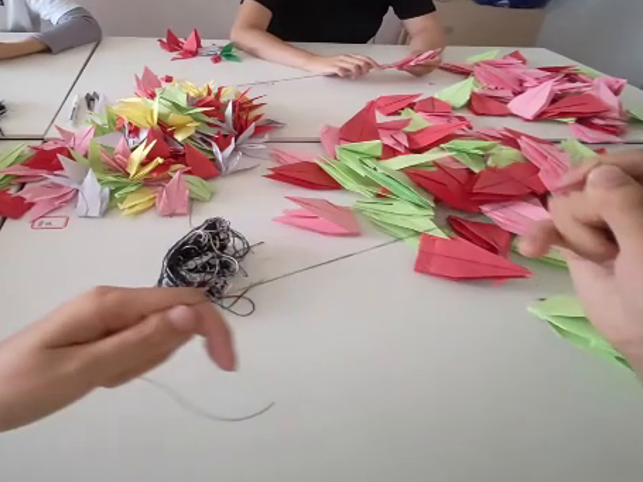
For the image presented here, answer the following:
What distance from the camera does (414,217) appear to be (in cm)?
56.5

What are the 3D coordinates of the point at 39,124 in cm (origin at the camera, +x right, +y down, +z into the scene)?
(-43.5, -22.9, 59.9)

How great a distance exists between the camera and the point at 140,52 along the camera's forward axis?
89.1 centimetres

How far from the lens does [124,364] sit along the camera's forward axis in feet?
0.686

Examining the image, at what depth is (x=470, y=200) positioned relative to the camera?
1.911ft

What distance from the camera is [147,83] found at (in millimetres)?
652

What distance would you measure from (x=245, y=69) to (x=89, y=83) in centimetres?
33.2

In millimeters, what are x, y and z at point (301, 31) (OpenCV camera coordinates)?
(-44, -746, 1091)

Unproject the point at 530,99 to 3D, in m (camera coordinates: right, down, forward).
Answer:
(0.393, -0.356, 0.870)

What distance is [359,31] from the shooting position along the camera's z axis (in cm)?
114.0

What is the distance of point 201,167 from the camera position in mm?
569

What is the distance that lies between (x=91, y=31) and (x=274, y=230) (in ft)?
2.867

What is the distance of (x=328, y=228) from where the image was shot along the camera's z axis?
531 mm

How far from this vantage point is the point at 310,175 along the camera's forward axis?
0.604 meters
